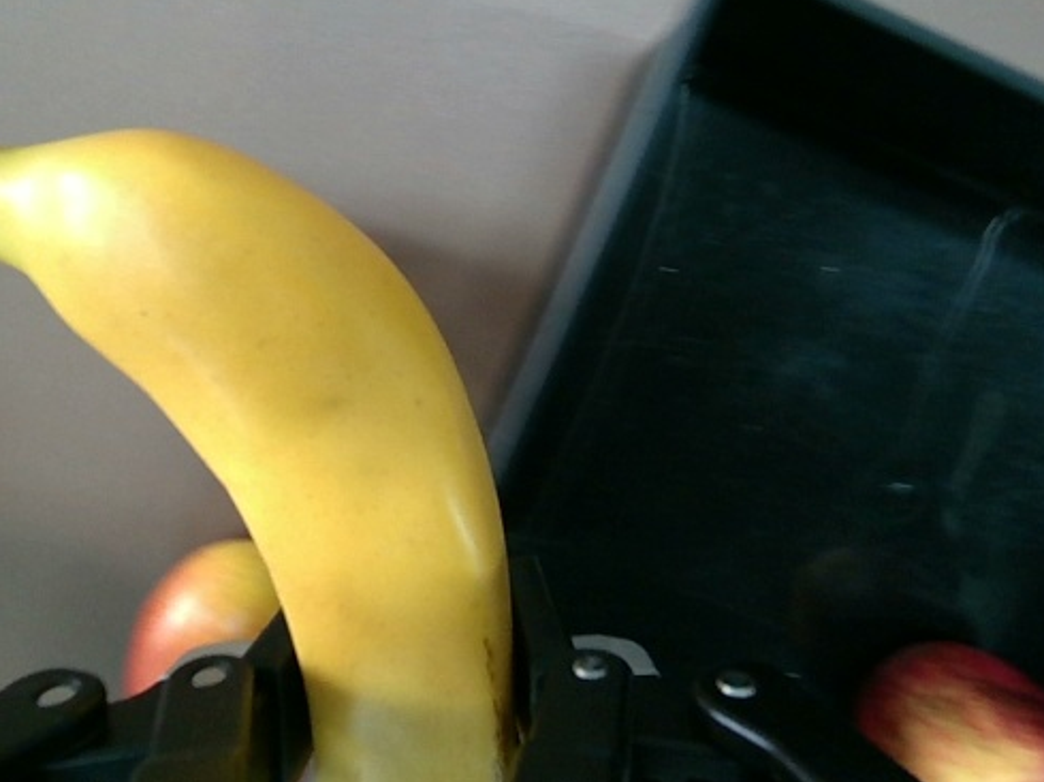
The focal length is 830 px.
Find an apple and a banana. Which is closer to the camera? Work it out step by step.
Apple: at (946, 708), depth ≈ 26.9 cm
Banana: at (267, 325), depth ≈ 11.0 cm
Depths: 11.0 < 26.9
Answer: banana
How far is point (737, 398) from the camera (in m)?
0.291
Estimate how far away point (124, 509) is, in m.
0.301
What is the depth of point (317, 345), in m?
0.112
